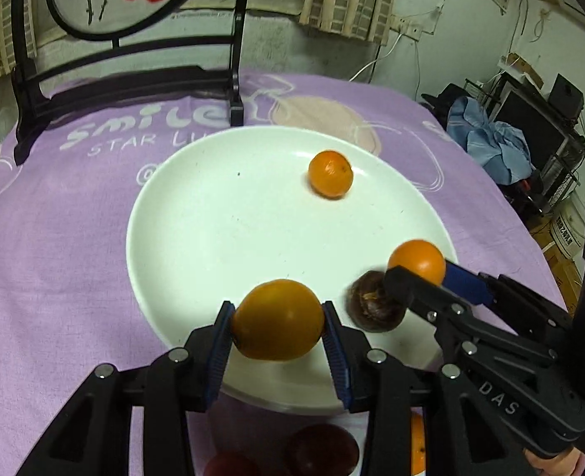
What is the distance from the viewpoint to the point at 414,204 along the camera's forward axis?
0.771 feet

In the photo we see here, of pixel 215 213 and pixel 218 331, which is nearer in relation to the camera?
pixel 218 331

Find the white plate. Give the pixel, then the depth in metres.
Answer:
[193,227], 0.183 metres

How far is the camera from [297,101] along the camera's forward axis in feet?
1.15

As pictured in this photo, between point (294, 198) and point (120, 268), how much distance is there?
15.7cm

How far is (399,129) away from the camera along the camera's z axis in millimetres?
364

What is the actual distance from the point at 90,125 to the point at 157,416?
1.264 ft

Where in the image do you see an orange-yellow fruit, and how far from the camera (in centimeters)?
(274, 311), 9.8 centimeters

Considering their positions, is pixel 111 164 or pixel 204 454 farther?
pixel 111 164

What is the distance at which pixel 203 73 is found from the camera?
0.29 meters

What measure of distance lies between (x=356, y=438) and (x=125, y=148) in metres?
0.33

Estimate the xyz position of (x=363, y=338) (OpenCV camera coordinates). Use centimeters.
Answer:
(2.7, 3.8, 8.9)

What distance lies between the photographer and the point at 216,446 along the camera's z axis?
4.06 inches

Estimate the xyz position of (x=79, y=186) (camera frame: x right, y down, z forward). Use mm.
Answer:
(-210, -53, 187)

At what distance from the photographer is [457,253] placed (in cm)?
23.1

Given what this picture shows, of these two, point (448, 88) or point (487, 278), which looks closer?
point (487, 278)

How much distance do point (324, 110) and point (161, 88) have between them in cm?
24.1

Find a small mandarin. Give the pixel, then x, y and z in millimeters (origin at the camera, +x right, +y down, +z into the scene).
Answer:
[331, 174], at (34, -56, 218)

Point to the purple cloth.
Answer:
[26,248]

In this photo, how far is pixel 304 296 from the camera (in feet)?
0.34

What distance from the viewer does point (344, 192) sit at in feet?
0.76
